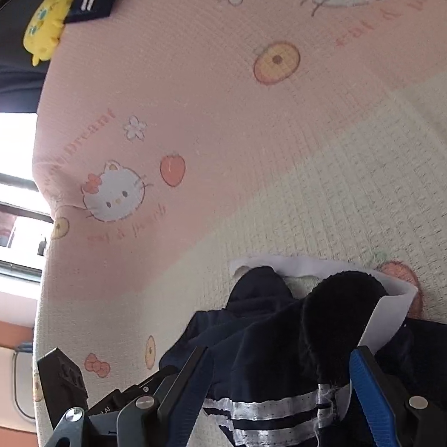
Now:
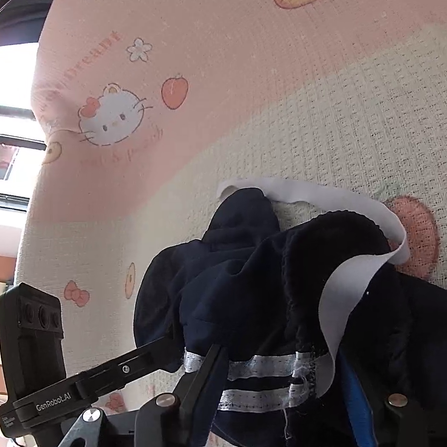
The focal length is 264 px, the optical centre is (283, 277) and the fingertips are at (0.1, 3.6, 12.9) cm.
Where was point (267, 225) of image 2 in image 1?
[283, 294]
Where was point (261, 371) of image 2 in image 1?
[293, 410]
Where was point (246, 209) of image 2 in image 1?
[261, 284]
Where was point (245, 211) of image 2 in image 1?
[260, 285]
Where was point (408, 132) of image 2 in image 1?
[388, 203]
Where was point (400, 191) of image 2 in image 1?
[386, 258]
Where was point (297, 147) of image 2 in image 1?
[296, 226]
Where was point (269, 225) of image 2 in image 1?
[285, 294]
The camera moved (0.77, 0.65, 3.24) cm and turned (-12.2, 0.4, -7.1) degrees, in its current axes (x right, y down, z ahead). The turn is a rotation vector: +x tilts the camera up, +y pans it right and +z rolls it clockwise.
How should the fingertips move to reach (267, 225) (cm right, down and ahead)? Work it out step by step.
Match in image 1: (283, 294)
Lens distortion: too large to triangulate
Depth by eye ≈ 15.4 cm
Right of the camera = (x - centre x) × depth / focal length = (267 - 283) × 15.4 / 264 = -0.9 cm
Down from the camera = (y - centre y) × depth / focal length = (225 - 277) × 15.4 / 264 = -3.0 cm
From the fingertips = (right, down, depth) - fingertips = (-0.9, -3.0, 15.4) - (0.1, 3.6, 12.9) = (-1.0, -6.6, 2.5) cm
Is that point where the fingertips would close? no
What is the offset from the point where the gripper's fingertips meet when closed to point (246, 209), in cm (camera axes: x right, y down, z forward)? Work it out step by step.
Match in image 1: (261, 284)
Lens distortion: too large to triangulate
Depth by eye ≈ 16.0 cm
Right of the camera ≈ -2.4 cm
Down from the camera ≈ -4.2 cm
From the fingertips = (right, down, depth) - fingertips = (-2.4, -4.2, 16.0) - (0.1, 3.6, 12.9) = (-2.5, -7.8, 3.1) cm
Is that point where the fingertips would close? no
